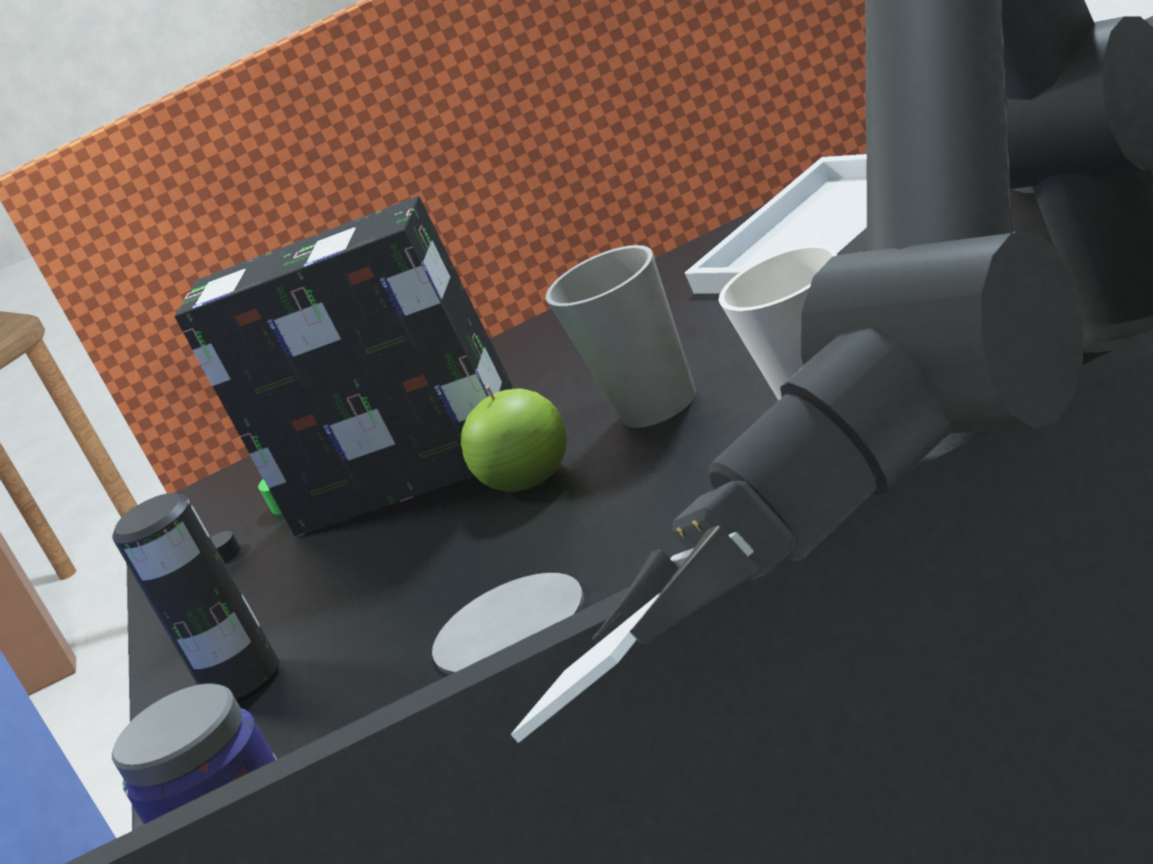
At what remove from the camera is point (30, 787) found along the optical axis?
5.997 ft

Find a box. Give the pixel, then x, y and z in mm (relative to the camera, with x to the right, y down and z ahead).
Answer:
(347,364), at (-157, -46, 1650)

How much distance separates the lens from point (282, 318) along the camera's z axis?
1639 millimetres

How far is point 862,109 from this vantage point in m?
2.216

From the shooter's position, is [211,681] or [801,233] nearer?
[211,681]

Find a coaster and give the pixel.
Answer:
(505, 618)

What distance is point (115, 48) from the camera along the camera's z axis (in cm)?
508.8

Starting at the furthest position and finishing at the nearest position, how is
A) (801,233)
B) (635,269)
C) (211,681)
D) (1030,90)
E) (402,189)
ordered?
(402,189) → (801,233) → (635,269) → (211,681) → (1030,90)

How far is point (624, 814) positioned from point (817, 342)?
0.843 feet

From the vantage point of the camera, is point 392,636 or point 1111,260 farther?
point 392,636

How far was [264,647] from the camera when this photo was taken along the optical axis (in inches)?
60.24

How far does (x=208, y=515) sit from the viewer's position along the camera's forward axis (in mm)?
1828

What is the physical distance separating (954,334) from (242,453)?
4.197 ft

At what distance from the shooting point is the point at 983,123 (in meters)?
1.121

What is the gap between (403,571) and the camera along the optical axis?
159.5 centimetres

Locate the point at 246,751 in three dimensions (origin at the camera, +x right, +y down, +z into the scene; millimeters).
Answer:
(-171, 166, 1249)

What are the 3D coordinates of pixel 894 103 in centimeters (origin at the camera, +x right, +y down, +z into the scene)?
(15.0, -15.5, 113.3)

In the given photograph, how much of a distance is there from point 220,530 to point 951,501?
0.787m

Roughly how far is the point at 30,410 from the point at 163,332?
2.267 metres
